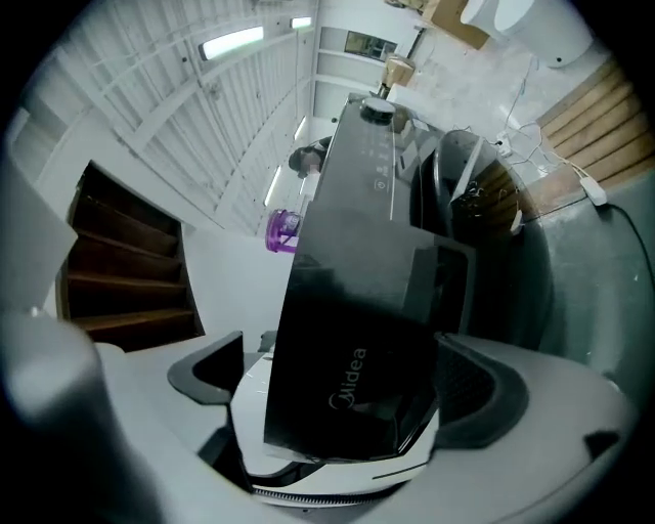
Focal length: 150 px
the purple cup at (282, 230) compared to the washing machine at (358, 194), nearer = the washing machine
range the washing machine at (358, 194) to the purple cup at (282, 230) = 0.374m
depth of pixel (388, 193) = 0.178m
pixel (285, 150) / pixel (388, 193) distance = 5.458m
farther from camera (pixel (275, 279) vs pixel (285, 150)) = pixel (285, 150)
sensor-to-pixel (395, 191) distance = 0.180m
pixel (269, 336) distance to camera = 1.046m
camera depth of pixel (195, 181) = 1.521m
